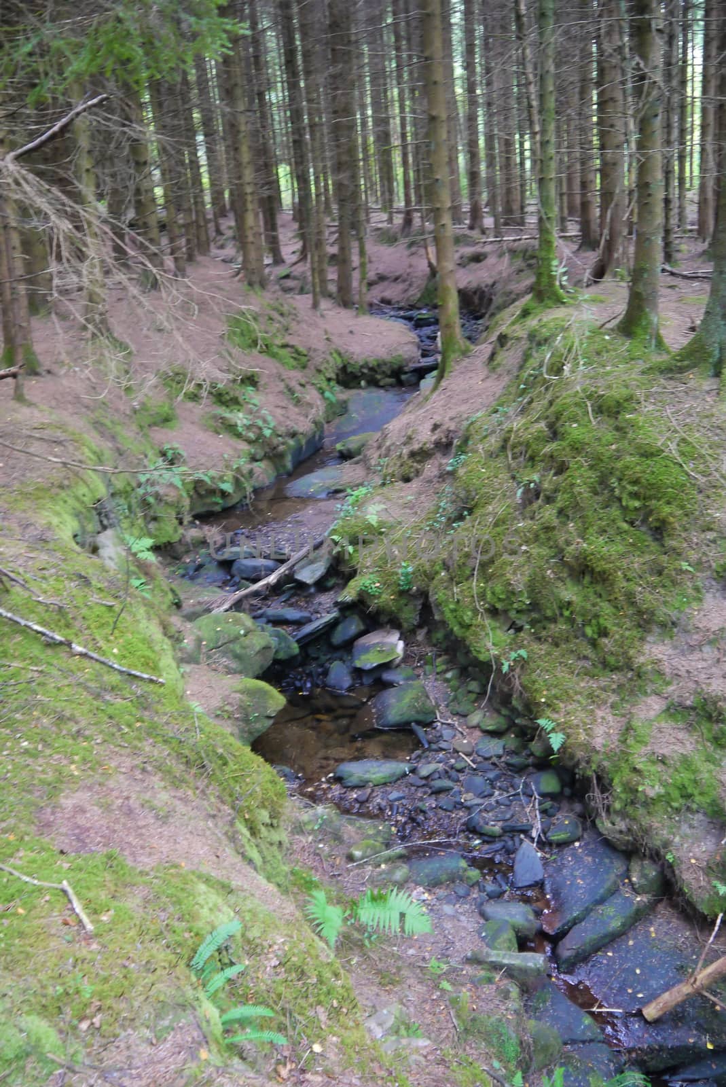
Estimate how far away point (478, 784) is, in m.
6.96
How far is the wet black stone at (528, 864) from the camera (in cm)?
603.5
